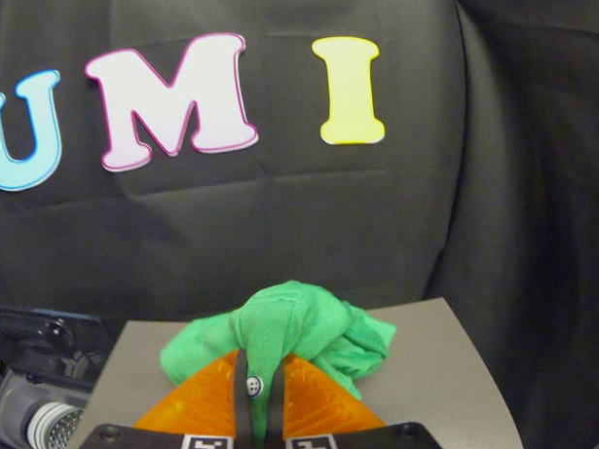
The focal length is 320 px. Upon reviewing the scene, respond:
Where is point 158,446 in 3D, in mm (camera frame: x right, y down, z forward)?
(-35, 67, 57)

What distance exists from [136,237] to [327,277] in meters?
0.53

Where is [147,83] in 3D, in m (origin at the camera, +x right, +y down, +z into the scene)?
(-0.324, -0.358, 0.578)

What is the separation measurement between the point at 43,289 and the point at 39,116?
0.57m

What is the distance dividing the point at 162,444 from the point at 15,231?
917 mm

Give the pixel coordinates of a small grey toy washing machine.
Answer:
[38, 430]

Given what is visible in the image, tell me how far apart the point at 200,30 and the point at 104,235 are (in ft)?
2.00

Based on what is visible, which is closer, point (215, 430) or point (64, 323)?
point (215, 430)

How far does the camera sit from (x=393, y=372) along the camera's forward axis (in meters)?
0.26

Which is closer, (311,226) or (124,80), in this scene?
(124,80)

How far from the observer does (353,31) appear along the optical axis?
0.63 metres

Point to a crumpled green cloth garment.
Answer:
[296, 331]

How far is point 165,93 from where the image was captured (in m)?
0.60

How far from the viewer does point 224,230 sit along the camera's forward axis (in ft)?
2.50

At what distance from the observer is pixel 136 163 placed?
0.65 m

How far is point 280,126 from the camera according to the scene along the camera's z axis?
0.69 metres

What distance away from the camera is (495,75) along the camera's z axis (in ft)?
1.97

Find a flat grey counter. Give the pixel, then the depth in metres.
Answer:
(461, 403), 0.217 metres

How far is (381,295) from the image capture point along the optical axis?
3.197 ft

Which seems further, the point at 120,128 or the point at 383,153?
the point at 383,153
